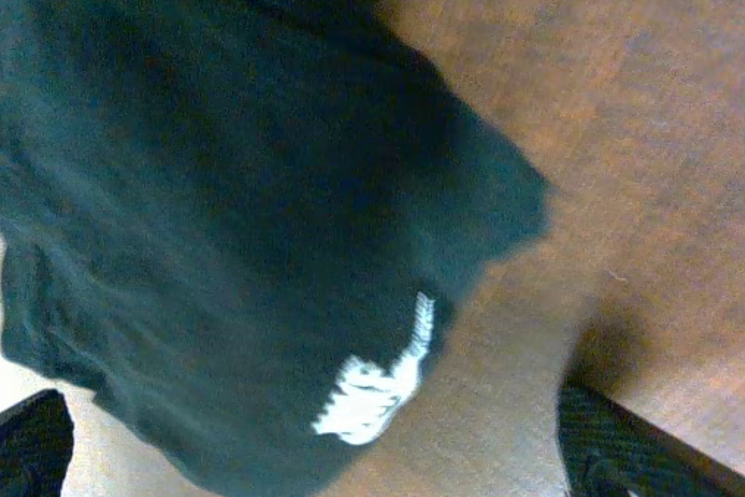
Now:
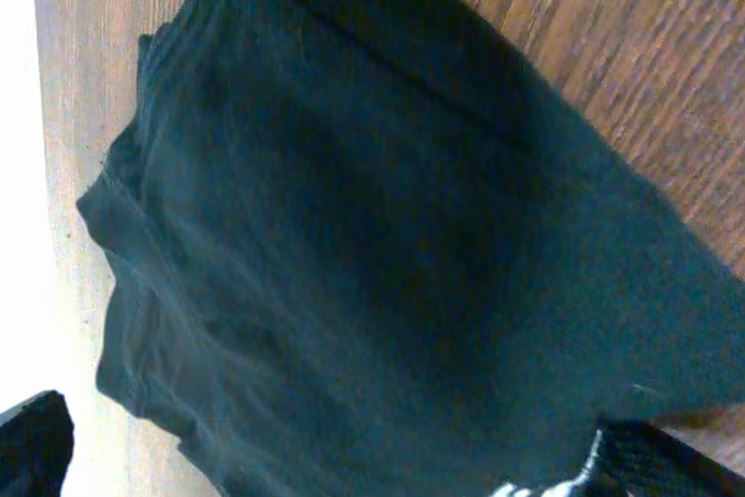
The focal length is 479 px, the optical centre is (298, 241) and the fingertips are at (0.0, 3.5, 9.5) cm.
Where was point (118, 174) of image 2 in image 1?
out of view
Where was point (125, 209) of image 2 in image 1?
out of view
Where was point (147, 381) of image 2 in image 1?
[50, 339]
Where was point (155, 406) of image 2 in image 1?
[63, 365]
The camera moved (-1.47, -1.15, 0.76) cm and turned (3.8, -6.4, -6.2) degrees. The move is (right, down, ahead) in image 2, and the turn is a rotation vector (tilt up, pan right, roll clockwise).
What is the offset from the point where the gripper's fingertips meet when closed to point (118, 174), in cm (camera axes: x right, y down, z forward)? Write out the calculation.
In image 1: out of view, so can't triangulate
Estimated depth ≈ 13.7 cm
Right of the camera = (x - centre x) * depth / focal length = (118 - 298) * 13.7 / 479 = -5.1 cm
Down from the camera = (y - centre y) * depth / focal length = (174 - 241) * 13.7 / 479 = -1.9 cm
Offset = (right, down, depth) - fingertips = (-5.1, -1.9, 13.7) - (0.0, 3.5, 9.5) = (-5.1, -5.4, 4.2) cm
Would closing now pinch that exact spot? no
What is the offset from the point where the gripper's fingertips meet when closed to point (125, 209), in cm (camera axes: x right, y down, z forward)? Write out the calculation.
In image 1: out of view, so can't triangulate
Estimated depth ≈ 13.7 cm
Right of the camera = (x - centre x) * depth / focal length = (125 - 298) * 13.7 / 479 = -4.9 cm
Down from the camera = (y - centre y) * depth / focal length = (209 - 241) * 13.7 / 479 = -0.9 cm
Offset = (right, down, depth) - fingertips = (-4.9, -0.9, 13.7) - (0.0, 3.5, 9.5) = (-4.9, -4.4, 4.2) cm
Would closing now pinch that exact spot? no
